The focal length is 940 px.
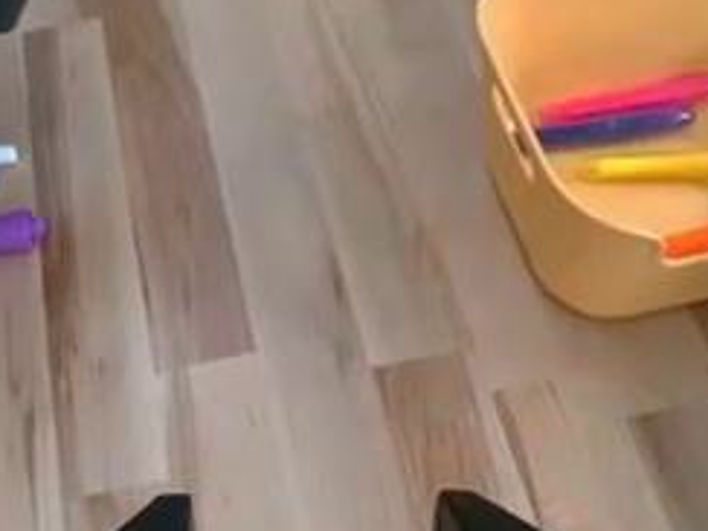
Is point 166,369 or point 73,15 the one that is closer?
point 166,369

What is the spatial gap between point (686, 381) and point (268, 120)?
0.739 feet

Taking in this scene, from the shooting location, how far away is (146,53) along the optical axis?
0.500 metres

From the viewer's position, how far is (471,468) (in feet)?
1.201

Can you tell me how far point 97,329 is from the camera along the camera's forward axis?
400mm

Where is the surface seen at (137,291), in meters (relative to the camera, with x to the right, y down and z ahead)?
(-0.097, 0.012, 0.412)

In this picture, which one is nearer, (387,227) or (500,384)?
(500,384)

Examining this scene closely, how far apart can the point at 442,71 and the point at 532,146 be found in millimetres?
144

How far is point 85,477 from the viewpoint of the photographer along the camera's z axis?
0.360m

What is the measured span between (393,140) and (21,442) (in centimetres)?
22.3

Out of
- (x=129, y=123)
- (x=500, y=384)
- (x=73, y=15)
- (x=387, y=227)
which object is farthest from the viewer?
(x=73, y=15)

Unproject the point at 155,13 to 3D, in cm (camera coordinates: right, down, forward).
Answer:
(-11.0, -13.7, 52.0)

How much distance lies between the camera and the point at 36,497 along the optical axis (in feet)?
1.161

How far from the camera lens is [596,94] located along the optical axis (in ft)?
1.544

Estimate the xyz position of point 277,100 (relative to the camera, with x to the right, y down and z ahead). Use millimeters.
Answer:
(-40, -82, 480)

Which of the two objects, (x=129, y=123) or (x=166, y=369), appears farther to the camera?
(x=129, y=123)

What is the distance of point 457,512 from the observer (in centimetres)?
10.0

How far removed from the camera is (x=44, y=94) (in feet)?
1.586

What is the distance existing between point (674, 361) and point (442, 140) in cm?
14.8

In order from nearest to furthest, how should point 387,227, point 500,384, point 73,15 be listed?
point 500,384 → point 387,227 → point 73,15

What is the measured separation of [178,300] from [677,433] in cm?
21.0

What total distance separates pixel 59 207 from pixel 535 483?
0.814 ft

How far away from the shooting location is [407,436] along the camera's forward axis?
1.224 ft
